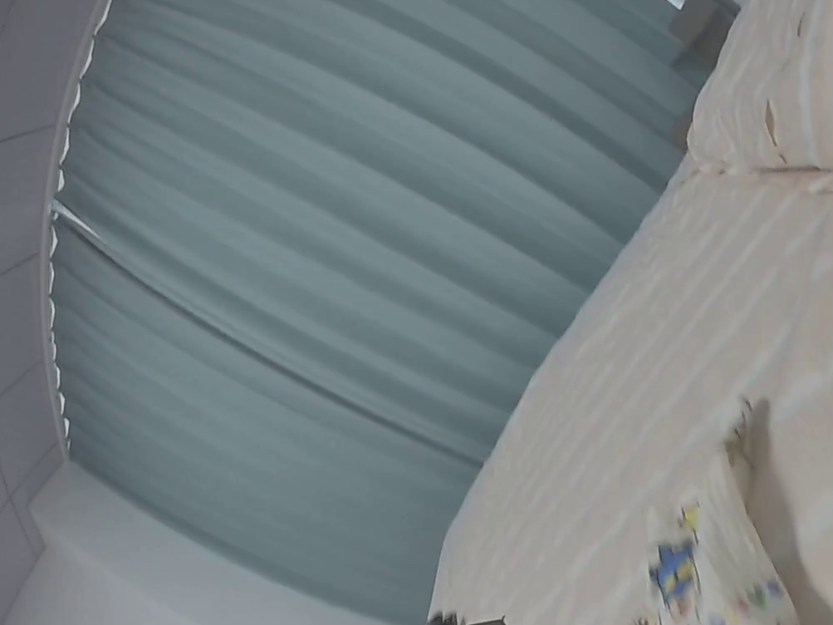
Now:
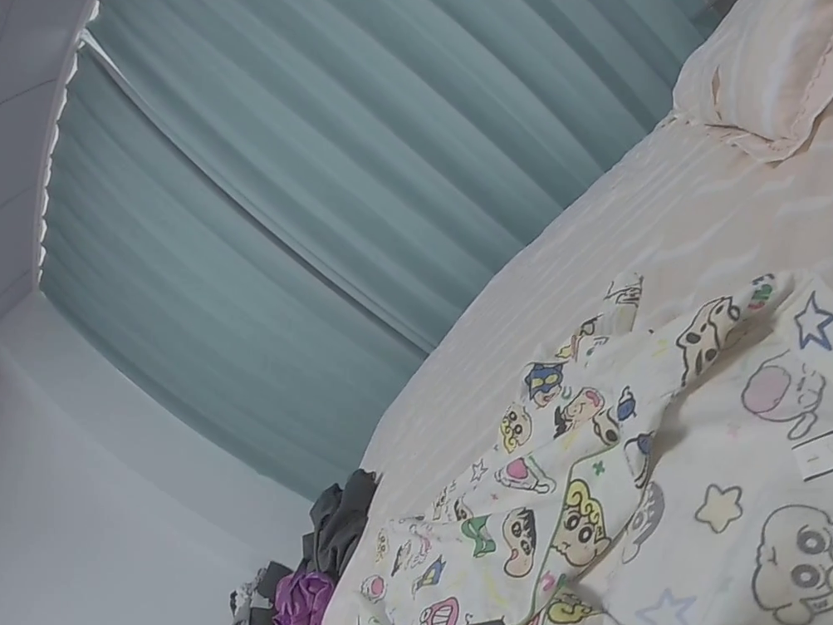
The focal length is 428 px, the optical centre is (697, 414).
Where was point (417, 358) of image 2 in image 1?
[471, 468]
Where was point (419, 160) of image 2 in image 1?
[429, 271]
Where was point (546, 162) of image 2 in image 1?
[562, 248]
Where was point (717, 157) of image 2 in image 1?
[802, 211]
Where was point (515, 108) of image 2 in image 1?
[516, 197]
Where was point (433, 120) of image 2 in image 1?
[434, 226]
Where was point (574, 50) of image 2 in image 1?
[562, 123]
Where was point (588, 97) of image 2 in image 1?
[588, 169]
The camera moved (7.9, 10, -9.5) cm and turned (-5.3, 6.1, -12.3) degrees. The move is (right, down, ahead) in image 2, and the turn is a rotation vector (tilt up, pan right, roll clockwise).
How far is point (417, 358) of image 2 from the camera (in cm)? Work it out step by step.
Same point in image 1: (471, 468)
Lens distortion: too large to triangulate
Estimated depth ≈ 165.7 cm
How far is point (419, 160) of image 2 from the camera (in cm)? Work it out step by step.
Same point in image 1: (429, 271)
Lens distortion: too large to triangulate
Estimated depth ≈ 117.7 cm
